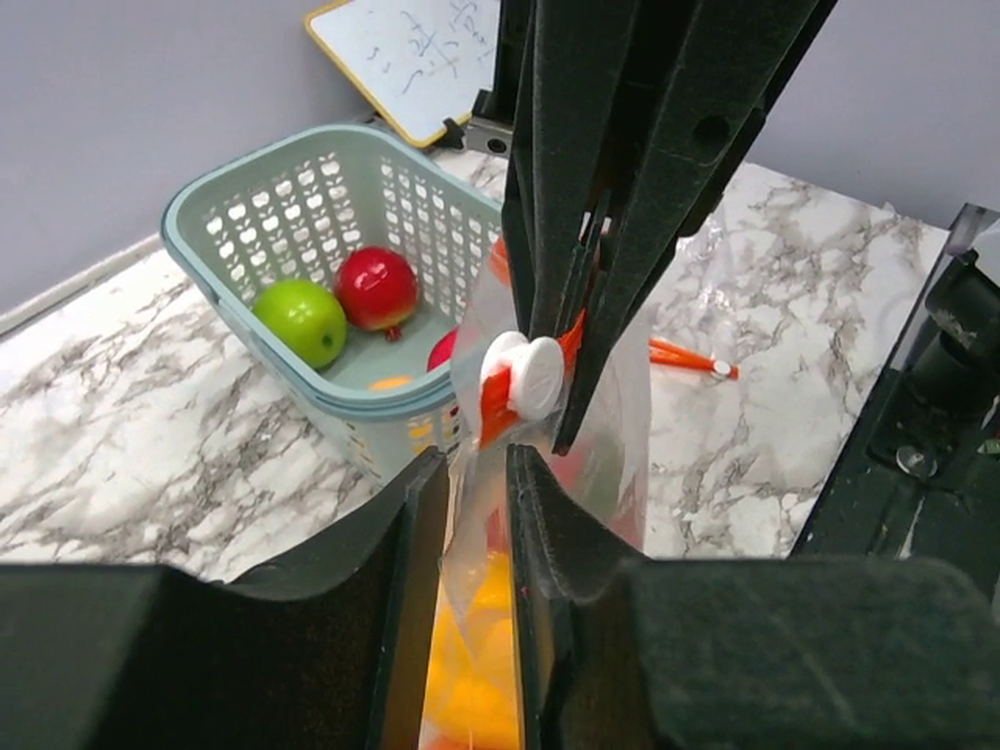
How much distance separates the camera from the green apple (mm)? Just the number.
511
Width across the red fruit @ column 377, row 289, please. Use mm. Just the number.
75
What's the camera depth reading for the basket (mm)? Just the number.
518
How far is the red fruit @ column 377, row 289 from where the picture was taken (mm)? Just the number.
544
